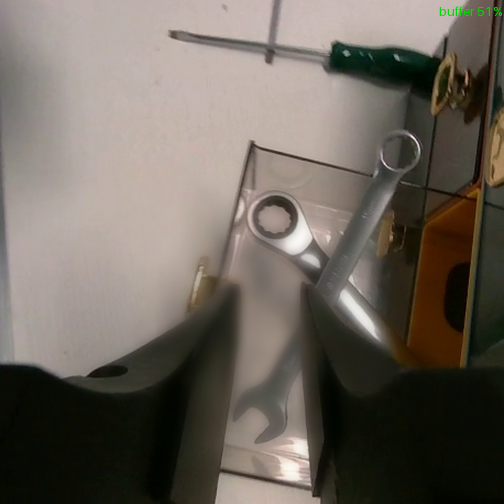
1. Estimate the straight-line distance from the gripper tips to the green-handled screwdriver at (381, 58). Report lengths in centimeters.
about 32.3cm
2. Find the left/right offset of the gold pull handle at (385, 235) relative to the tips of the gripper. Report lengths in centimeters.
right: 8.1cm
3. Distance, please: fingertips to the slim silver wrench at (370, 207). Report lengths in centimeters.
about 10.4cm
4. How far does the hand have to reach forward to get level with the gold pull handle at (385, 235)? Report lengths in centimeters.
about 13.5cm
